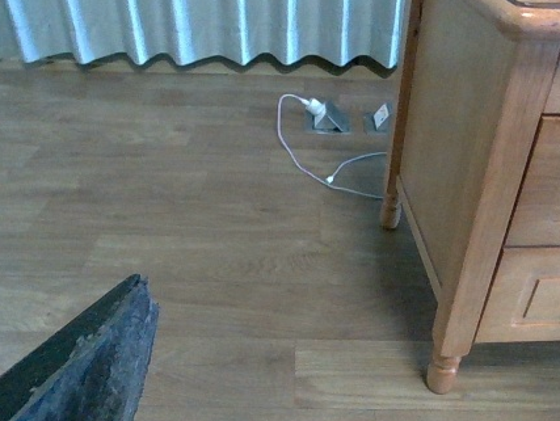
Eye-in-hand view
- From this vantage point, how far off is the floor at column 155, row 210 (inches)? Round it.
- Roughly 41in
- Estimate the distance between the camera and the point at column 239, row 33. Report lengths in inches. Round it.
- Roughly 60in
- What's the camera's distance to the point at column 493, row 200 (inches)? Round it.
- Roughly 19in
- For this photo, is the point at column 328, row 16 or the point at column 181, row 332 closer to the camera?
- The point at column 181, row 332
- Please report the distance between the lens and the point at column 29, row 281. Report lengths in inches. Round it.
- Roughly 35in
